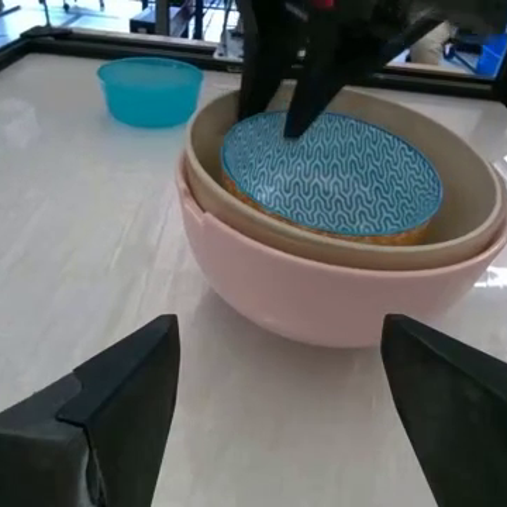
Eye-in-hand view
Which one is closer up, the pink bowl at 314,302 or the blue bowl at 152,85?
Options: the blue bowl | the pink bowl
the pink bowl
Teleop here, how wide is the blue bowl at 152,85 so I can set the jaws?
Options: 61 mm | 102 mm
102 mm
